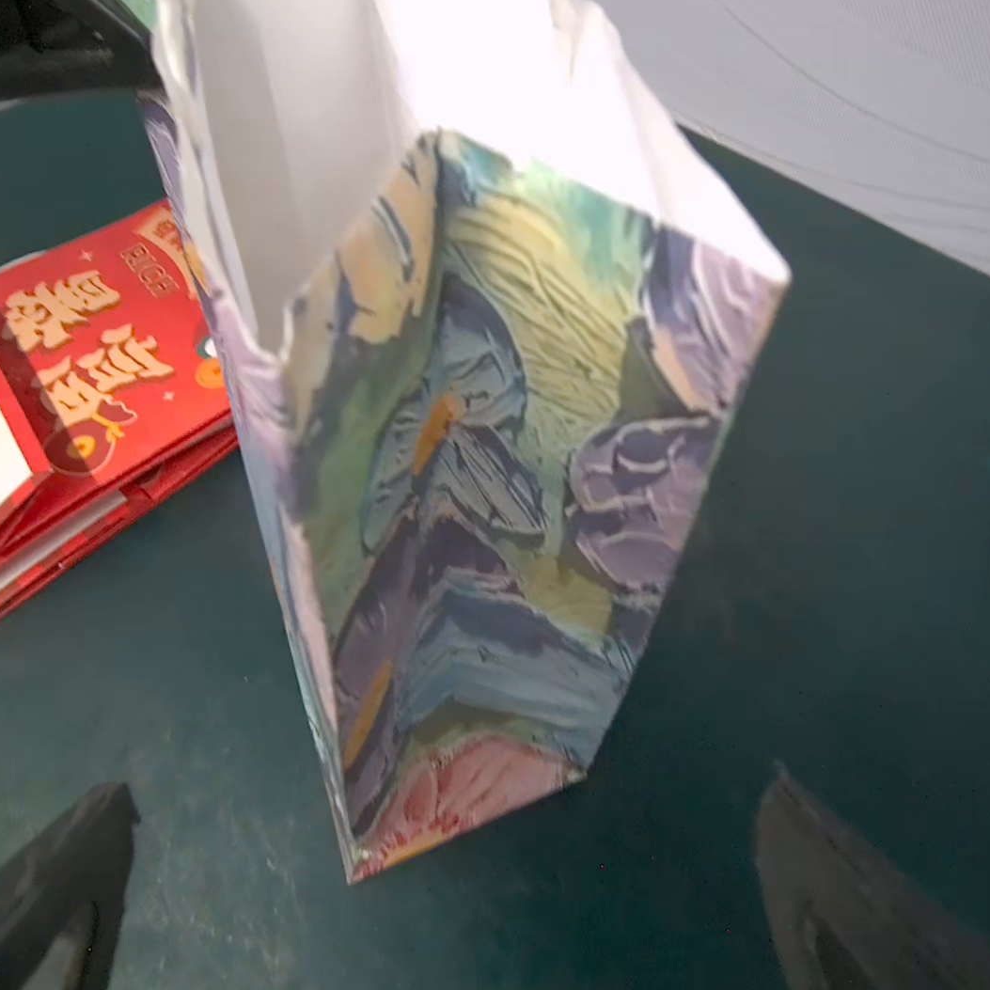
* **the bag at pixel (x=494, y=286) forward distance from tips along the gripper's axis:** 44 mm.
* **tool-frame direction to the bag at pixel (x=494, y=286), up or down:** Up.
